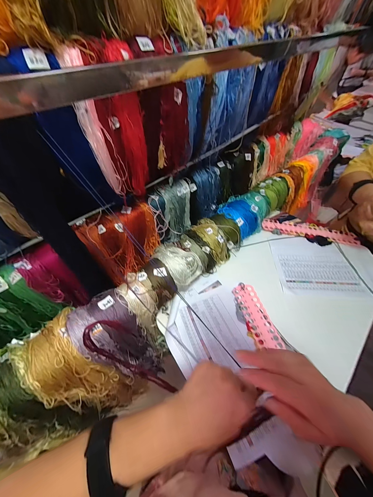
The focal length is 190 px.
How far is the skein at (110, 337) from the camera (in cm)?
50.4
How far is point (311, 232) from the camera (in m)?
0.619
